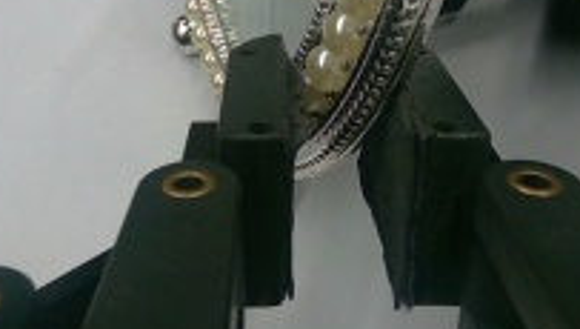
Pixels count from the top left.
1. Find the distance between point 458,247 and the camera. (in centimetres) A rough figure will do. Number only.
9
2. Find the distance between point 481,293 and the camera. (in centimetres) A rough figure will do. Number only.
8
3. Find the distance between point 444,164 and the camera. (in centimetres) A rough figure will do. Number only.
8
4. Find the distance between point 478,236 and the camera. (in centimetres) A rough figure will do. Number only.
8
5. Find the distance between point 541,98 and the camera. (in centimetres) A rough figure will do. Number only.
15
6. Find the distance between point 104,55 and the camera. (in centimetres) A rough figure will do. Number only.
19
